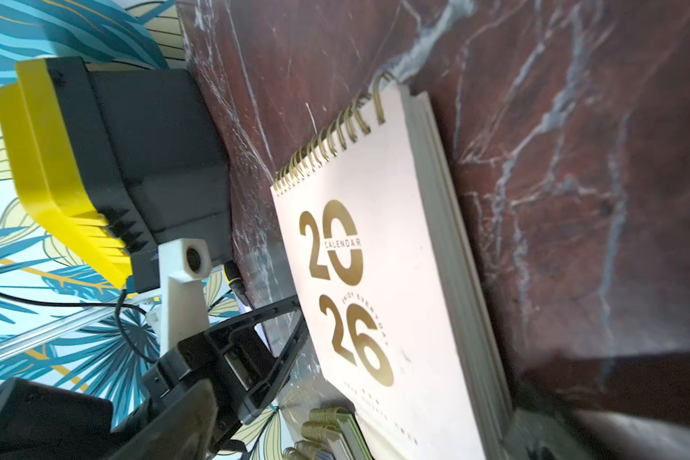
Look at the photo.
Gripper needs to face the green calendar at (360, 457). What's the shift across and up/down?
Go 0.002 m to the left and 0.185 m down.

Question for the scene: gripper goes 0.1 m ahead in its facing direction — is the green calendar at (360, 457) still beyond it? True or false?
false

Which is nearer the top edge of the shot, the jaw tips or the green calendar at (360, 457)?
The jaw tips are closer to the top edge than the green calendar at (360, 457).

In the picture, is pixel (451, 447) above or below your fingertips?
Pixel (451, 447) appears below the fingertips in the picture.

